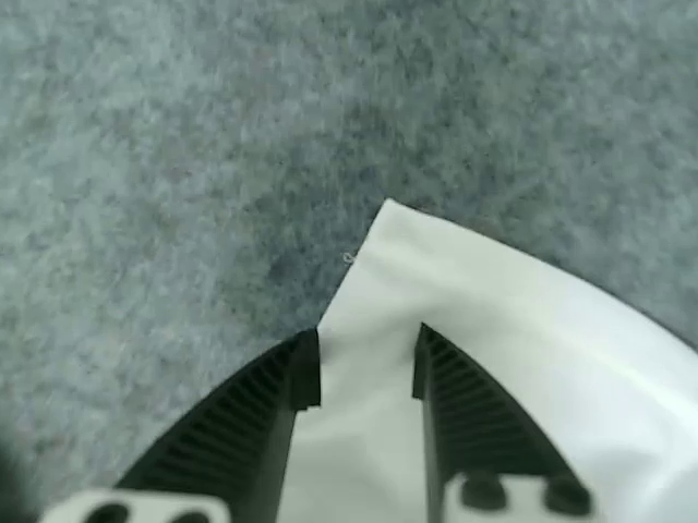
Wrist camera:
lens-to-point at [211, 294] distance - 12.7cm
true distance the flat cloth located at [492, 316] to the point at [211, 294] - 7.3cm
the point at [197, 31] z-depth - 11.9cm
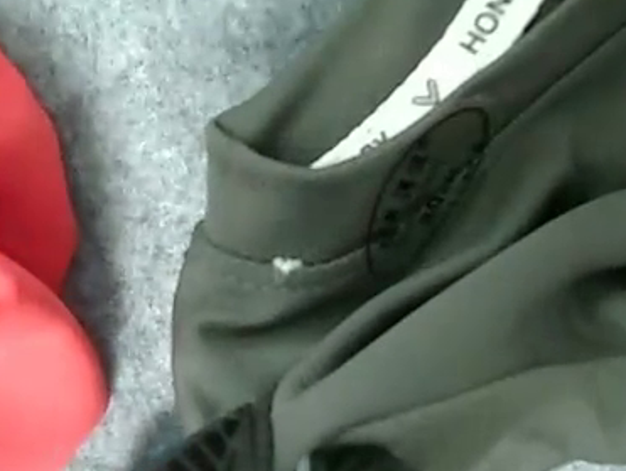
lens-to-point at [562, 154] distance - 15.1cm
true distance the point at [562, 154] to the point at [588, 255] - 2.2cm
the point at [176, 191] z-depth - 16.6cm
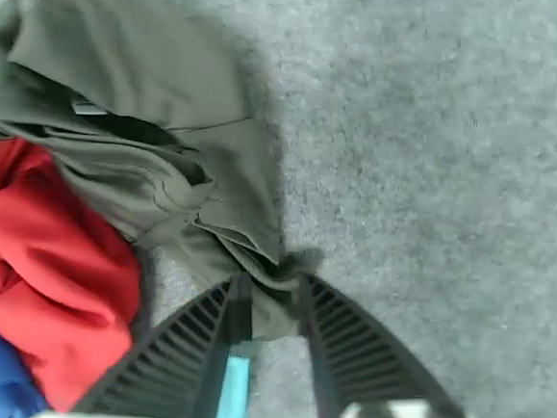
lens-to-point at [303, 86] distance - 25.2cm
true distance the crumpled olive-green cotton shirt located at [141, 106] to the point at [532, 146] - 20.9cm
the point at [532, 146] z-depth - 24.5cm
